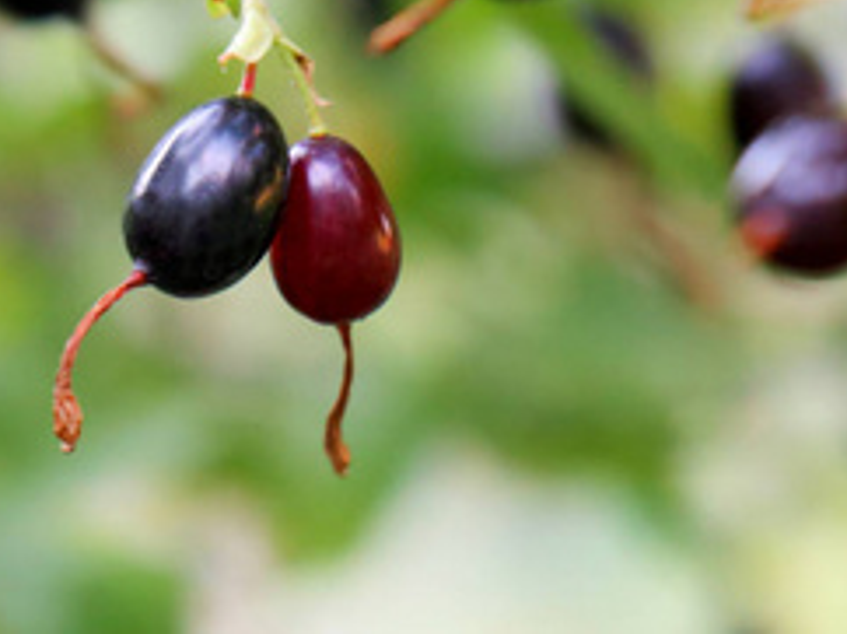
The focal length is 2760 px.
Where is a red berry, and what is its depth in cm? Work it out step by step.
Location: (334, 253)
Opposite edges: (330, 138), (344, 471)
Size in the image = sqrt((344 - 330)^2 + (471 - 138)^2) = 333 px
True size: about 1.7 cm
Depth = focal length * true size / size in the image = 2760 * 1.7 / 333 = 14.1 cm
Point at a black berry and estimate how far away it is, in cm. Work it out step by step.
Location: (194, 218)
Opposite edges: (57, 436), (267, 110)
Size in the image = sqrt((267 - 57)^2 + (436 - 110)^2) = 388 px
True size: about 2.0 cm
Depth = focal length * true size / size in the image = 2760 * 2.0 / 388 = 14.2 cm
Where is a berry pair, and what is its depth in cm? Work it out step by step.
Location: (250, 218)
Opposite edges: (78, 324), (386, 201)
Size in the image = sqrt((386 - 78)^2 + (324 - 201)^2) = 332 px
True size: about 1.7 cm
Depth = focal length * true size / size in the image = 2760 * 1.7 / 332 = 14.1 cm
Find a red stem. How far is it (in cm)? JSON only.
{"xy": [68, 362], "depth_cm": 13.9}
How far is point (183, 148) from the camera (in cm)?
14.1
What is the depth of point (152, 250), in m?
0.141
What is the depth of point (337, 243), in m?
0.142
